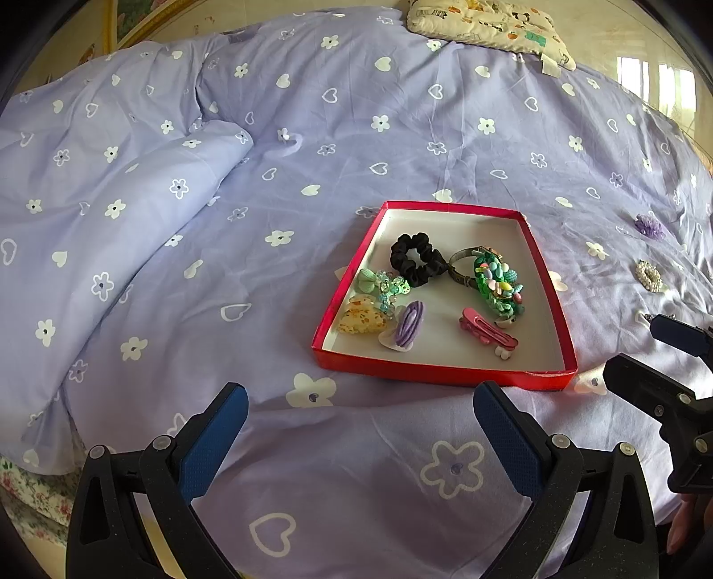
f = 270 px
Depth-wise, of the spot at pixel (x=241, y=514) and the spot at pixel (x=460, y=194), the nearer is the spot at pixel (x=241, y=514).
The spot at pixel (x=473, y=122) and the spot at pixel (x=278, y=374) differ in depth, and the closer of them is the spot at pixel (x=278, y=374).
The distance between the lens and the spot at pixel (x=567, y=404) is 16 centimetres.
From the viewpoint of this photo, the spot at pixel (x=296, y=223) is 42 centimetres away.
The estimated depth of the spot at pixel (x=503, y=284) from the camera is 24 centimetres.
